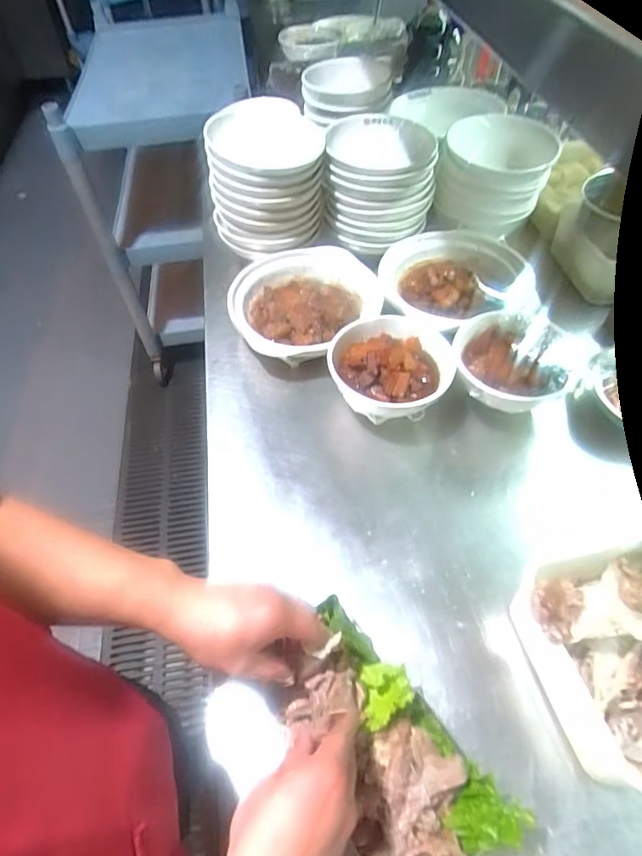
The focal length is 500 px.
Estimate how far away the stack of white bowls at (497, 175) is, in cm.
97.6
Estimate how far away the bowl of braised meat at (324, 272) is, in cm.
86.5
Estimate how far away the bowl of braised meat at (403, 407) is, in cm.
75.0
